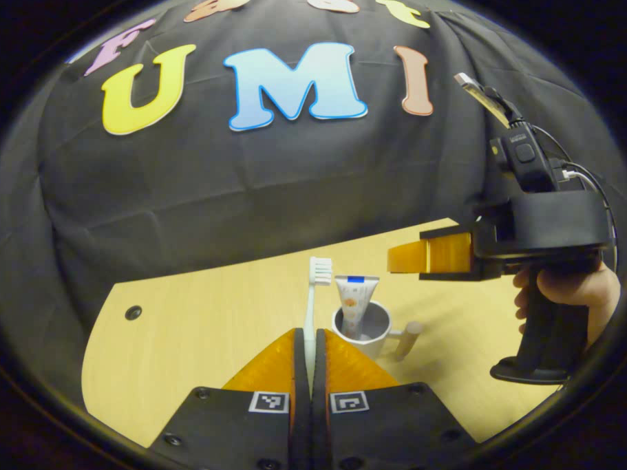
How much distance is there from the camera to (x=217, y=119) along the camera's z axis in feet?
1.459

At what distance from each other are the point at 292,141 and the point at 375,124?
0.836 ft

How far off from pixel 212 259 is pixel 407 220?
683 millimetres

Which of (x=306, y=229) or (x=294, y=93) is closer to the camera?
(x=294, y=93)

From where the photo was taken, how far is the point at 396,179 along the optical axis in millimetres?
650

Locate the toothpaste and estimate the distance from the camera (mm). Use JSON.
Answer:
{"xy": [354, 303], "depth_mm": 255}

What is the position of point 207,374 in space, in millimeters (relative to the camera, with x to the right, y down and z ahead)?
(-181, 275, 269)

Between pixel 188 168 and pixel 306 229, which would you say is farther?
pixel 306 229

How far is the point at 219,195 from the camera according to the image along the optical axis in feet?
1.799

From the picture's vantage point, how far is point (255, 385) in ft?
0.227

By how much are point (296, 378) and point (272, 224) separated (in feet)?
1.923

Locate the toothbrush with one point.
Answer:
[312, 308]

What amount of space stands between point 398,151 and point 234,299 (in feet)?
2.180

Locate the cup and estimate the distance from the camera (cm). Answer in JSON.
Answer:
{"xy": [365, 332], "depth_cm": 31.4}

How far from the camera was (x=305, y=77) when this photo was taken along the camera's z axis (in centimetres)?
45.2

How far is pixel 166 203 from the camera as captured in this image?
0.496 metres

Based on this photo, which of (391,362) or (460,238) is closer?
(460,238)

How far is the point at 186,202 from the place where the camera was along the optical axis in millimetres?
519

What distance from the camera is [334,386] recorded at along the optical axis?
0.232ft

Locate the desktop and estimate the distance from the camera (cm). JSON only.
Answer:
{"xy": [192, 315], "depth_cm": 40.1}

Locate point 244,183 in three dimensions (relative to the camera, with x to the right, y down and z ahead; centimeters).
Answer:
(-18.6, -15.9, 55.6)
